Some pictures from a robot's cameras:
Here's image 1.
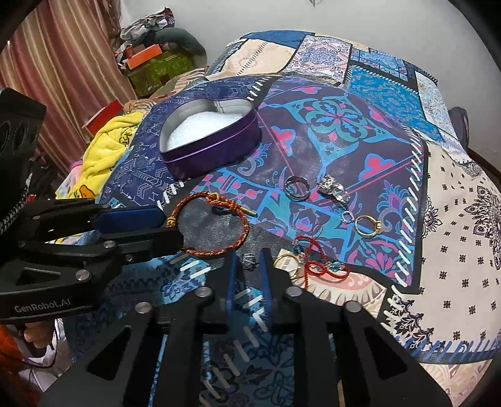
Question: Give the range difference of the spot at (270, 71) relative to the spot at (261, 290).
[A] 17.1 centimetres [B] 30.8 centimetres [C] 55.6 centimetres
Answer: B

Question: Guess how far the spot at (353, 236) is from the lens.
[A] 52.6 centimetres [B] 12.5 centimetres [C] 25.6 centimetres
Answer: B

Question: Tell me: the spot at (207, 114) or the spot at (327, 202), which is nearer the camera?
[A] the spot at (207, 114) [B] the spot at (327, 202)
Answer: B

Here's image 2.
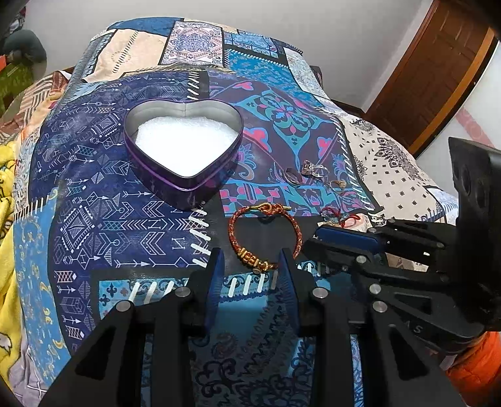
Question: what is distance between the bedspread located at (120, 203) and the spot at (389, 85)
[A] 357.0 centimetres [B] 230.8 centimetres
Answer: B

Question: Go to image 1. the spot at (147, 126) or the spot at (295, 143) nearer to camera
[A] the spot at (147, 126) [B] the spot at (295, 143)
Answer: B

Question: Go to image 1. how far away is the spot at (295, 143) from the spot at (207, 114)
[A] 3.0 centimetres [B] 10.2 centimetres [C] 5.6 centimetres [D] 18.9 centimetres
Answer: B

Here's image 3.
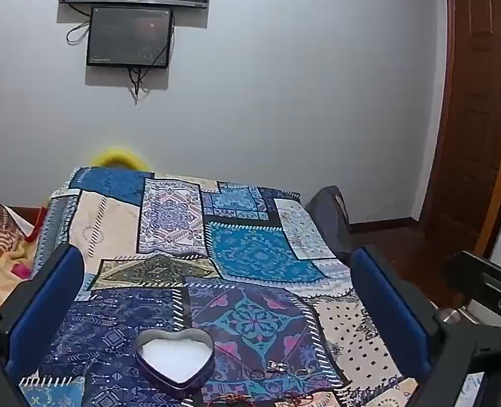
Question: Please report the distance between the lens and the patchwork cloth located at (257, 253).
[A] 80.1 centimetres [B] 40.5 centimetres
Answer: A

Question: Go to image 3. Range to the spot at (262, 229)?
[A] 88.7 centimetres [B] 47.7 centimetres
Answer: A

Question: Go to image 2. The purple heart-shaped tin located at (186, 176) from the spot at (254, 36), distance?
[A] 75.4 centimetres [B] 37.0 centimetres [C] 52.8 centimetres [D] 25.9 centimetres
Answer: A

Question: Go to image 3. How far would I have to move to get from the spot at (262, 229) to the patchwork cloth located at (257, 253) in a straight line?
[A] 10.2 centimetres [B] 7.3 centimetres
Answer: A

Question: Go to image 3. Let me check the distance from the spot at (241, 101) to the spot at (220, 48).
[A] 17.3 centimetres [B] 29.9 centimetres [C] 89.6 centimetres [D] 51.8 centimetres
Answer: B

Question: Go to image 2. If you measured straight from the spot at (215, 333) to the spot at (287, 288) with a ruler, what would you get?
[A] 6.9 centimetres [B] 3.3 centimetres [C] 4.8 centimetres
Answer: C

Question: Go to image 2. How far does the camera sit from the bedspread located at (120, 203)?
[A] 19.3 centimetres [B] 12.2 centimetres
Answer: B

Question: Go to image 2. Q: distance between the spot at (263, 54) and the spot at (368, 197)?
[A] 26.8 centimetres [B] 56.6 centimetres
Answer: B

